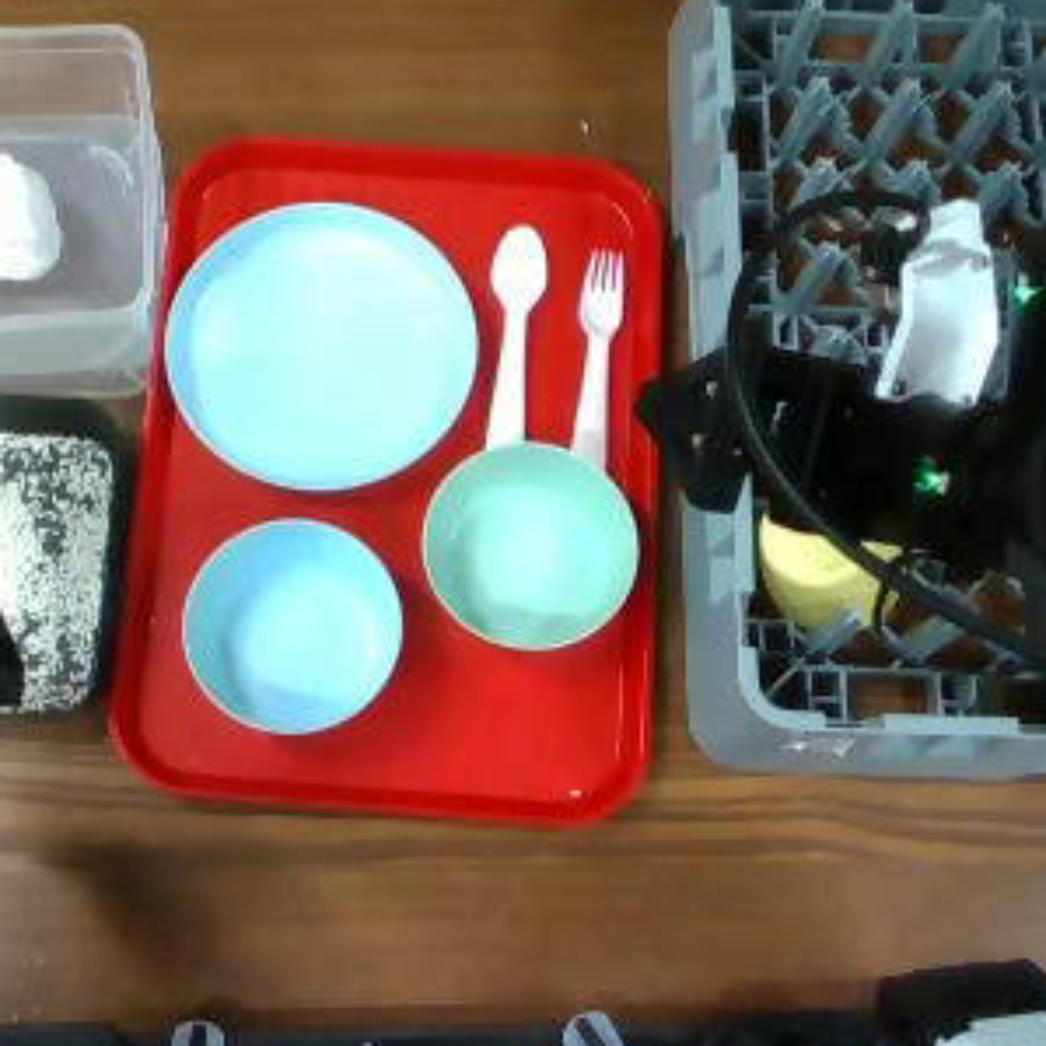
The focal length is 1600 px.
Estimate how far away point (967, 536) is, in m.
0.572
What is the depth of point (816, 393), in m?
0.595
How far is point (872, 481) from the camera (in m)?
0.599
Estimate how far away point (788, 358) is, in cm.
60.6
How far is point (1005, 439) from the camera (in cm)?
57.0
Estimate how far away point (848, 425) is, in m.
0.603
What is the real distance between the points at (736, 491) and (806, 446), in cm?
3.4
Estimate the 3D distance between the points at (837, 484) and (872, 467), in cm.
1.5
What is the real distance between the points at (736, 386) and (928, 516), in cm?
8.4
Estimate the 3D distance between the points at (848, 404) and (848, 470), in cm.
2.6
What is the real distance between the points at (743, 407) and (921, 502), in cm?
7.2
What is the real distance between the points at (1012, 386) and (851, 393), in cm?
7.0
